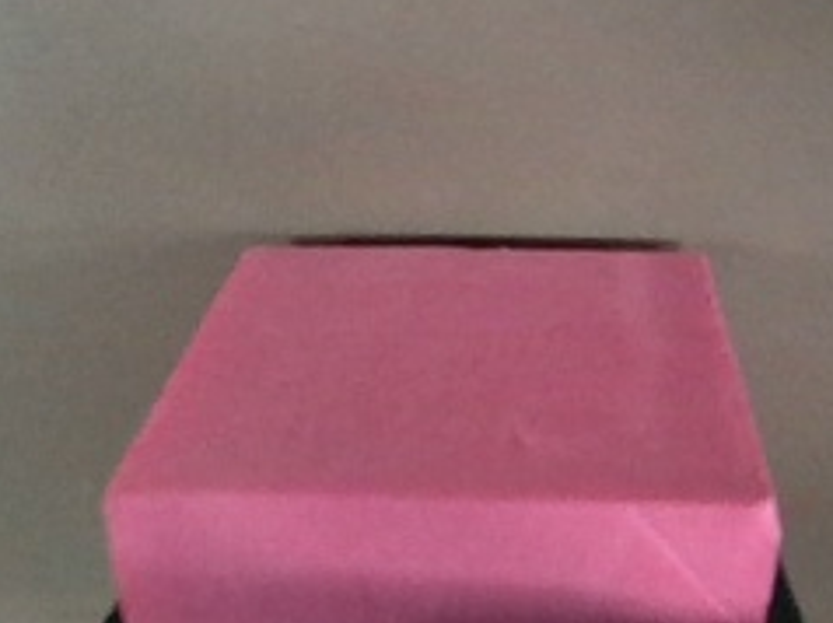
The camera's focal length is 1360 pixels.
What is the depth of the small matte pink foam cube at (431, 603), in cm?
12.5
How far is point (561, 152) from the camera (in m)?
0.175
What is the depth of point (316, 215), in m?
0.179
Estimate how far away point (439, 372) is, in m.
0.143
